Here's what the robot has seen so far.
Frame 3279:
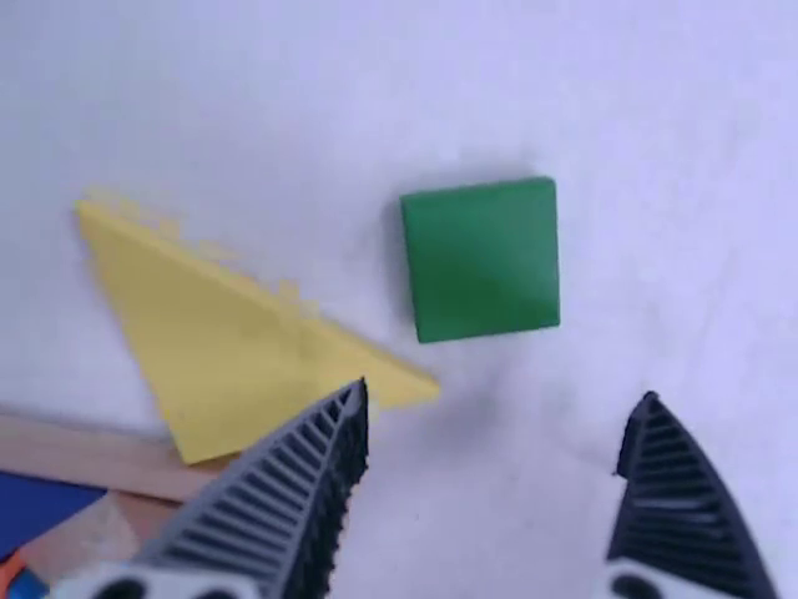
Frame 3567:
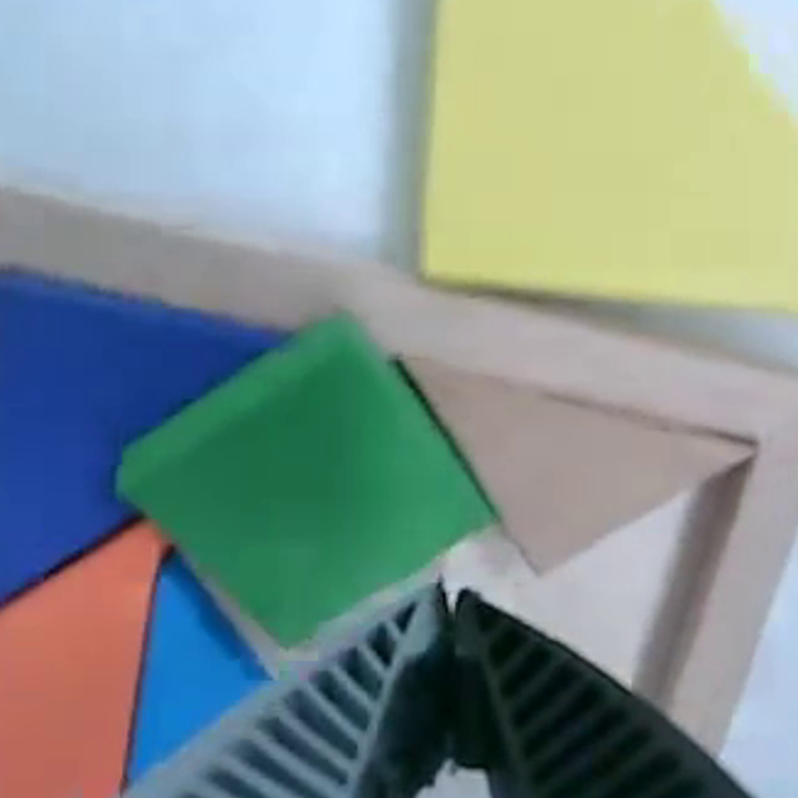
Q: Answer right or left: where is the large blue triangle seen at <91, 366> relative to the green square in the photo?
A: left
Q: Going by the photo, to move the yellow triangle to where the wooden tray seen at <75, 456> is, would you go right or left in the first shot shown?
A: left
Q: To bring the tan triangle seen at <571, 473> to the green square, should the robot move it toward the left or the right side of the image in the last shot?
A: left
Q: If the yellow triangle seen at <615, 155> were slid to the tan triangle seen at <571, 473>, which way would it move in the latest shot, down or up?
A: down
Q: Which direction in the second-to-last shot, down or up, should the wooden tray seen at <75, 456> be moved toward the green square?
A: up
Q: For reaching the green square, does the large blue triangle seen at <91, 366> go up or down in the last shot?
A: down
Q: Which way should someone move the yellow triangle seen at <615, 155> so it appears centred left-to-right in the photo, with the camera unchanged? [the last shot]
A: left
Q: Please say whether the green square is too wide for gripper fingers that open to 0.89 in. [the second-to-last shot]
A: yes
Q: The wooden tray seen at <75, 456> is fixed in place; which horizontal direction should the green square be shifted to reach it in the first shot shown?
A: left
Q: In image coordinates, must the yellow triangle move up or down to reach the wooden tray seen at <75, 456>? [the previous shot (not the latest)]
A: down
